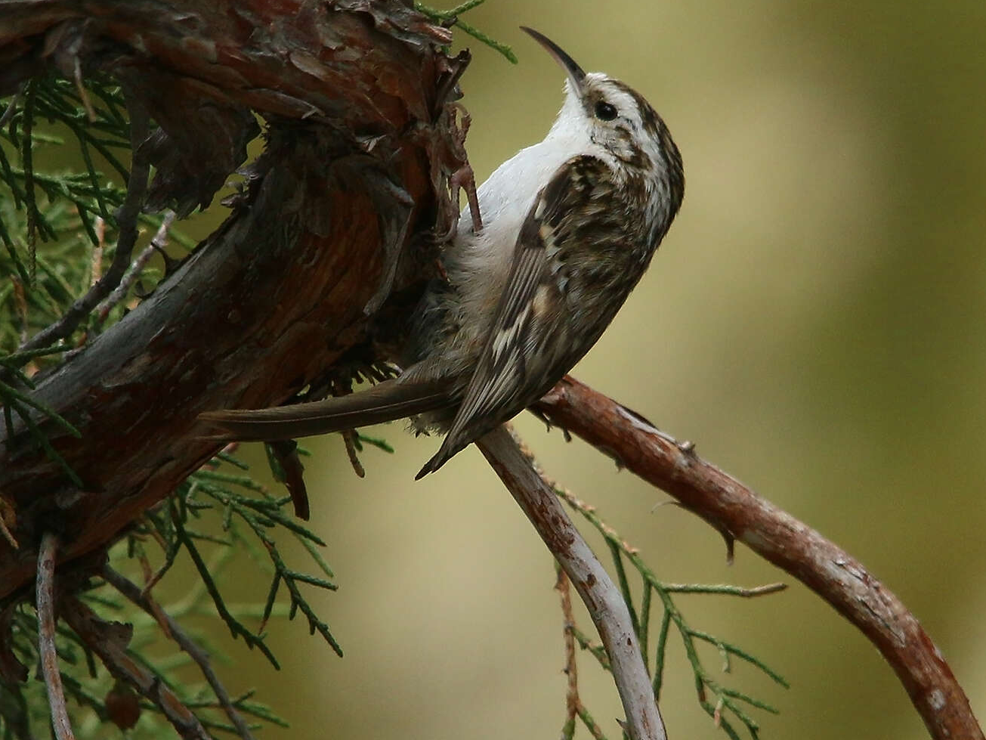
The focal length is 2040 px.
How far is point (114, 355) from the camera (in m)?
0.342
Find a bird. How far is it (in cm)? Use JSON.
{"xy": [517, 275], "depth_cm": 38.9}
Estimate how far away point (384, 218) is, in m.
0.327
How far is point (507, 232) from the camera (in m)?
0.396
